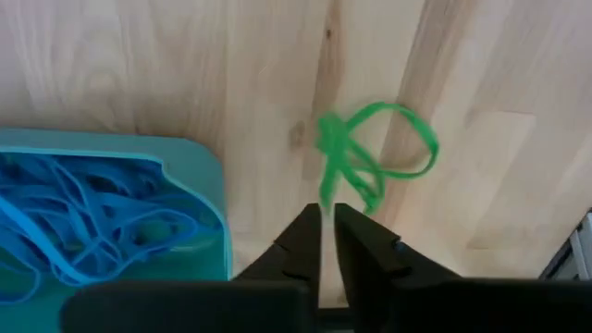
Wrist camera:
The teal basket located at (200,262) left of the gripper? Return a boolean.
True
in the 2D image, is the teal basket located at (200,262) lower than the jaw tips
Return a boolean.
True.
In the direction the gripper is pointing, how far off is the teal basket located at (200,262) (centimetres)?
~5.1 centimetres.
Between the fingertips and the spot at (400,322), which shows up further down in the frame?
The spot at (400,322).
